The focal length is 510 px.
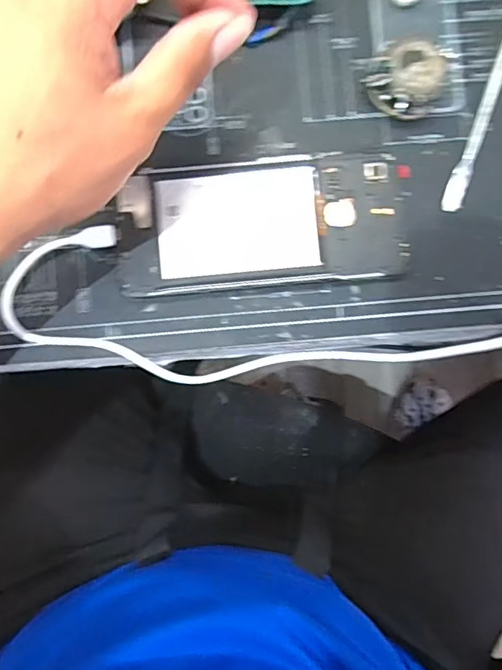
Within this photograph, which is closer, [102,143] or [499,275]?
[102,143]

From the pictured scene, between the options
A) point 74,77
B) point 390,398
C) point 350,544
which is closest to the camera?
point 74,77

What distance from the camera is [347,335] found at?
28.9 centimetres

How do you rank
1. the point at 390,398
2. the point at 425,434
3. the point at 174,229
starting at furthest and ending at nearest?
the point at 390,398
the point at 425,434
the point at 174,229

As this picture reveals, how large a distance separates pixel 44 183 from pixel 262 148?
14.5 cm

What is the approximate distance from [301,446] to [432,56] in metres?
0.405

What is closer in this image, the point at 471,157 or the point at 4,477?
the point at 471,157

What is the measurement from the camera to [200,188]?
0.930 ft

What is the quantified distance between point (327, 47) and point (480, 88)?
3.57 inches

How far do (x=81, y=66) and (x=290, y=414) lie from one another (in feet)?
1.504

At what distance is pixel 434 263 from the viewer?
11.35 inches

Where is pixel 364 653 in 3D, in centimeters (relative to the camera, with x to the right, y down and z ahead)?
(6.7, 18.7, 30.0)

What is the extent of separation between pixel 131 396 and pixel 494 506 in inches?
14.41

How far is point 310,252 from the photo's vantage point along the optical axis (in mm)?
281

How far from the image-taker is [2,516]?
455 millimetres

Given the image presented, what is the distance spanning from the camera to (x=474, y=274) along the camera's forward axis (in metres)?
0.290

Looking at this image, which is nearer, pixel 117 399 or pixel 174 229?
pixel 174 229

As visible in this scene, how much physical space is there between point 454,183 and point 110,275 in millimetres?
202

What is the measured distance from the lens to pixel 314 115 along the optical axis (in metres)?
0.293

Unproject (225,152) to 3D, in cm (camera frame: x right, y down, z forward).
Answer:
(-1.5, -10.4, 29.0)

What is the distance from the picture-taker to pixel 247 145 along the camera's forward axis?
0.292 m

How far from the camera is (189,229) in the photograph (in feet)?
0.924

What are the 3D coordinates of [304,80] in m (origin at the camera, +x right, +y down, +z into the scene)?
(0.031, -0.146, 0.293)
